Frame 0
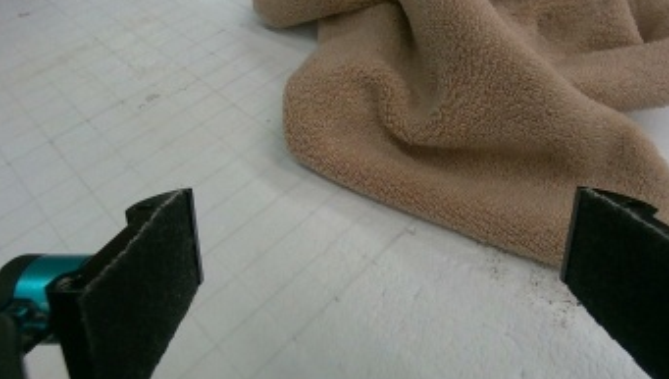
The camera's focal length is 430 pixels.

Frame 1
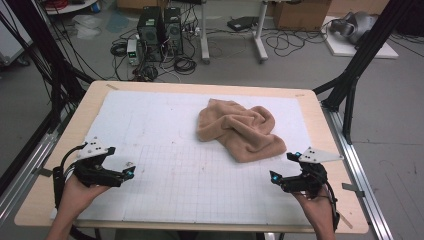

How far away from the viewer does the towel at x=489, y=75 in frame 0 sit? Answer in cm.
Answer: 17.6
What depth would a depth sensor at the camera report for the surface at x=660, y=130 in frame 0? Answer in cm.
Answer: 22.9
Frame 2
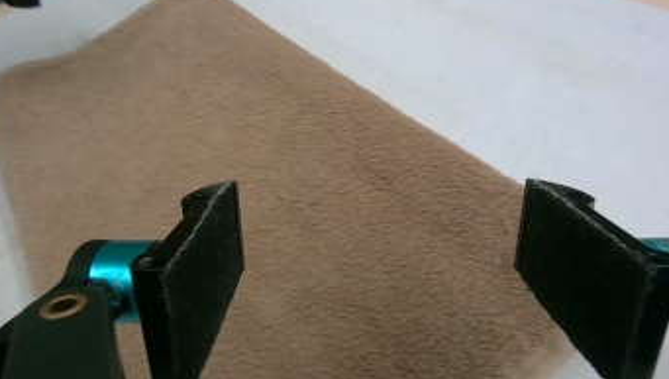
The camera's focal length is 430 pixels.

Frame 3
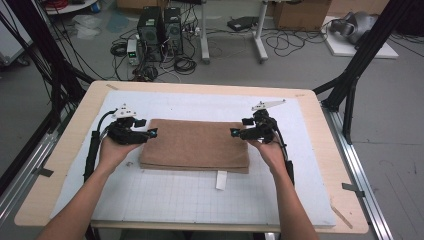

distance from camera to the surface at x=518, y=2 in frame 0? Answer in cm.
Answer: 22.0
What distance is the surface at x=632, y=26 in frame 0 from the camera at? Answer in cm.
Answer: 22.4
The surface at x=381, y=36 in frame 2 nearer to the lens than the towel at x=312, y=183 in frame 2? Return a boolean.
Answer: False
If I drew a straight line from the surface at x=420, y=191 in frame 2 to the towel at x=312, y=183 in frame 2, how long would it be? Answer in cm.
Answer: 5.2
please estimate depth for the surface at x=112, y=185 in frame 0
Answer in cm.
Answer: 22.8
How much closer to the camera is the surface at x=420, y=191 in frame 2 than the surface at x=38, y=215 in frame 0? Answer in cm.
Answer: 3.1
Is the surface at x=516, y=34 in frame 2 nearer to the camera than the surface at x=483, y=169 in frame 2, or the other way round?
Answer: surface at x=483, y=169 in frame 2
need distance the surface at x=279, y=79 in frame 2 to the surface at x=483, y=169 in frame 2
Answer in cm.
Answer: 13.5
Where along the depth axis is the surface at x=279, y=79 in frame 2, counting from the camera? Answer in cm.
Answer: 25.8
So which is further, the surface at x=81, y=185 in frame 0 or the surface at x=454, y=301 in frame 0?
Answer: surface at x=81, y=185 in frame 0
